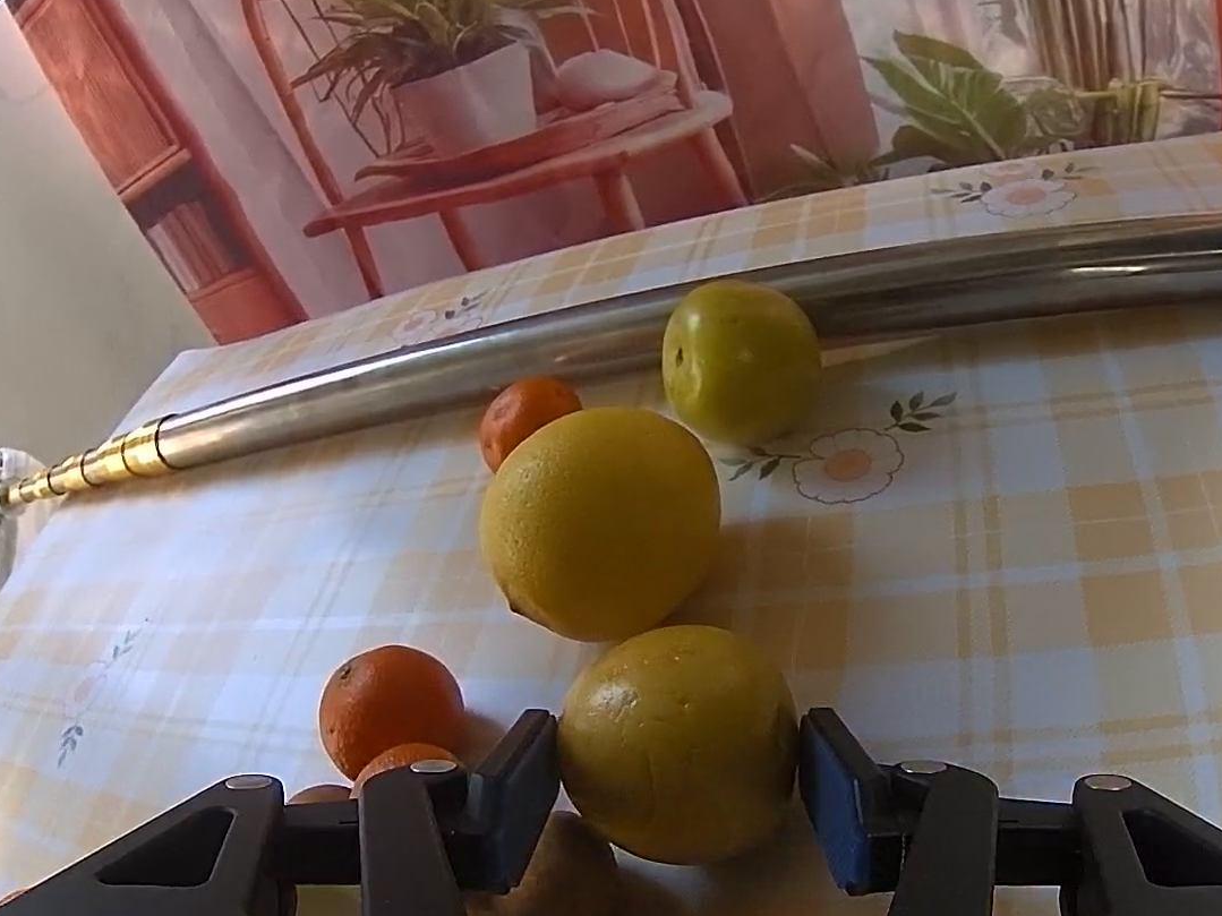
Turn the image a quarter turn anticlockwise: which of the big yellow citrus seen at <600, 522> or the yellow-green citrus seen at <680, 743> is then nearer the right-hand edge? the yellow-green citrus
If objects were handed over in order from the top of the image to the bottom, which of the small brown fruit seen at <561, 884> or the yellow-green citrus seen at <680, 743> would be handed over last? the small brown fruit
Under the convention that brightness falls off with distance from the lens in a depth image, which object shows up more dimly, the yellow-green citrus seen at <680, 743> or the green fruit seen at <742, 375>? the green fruit
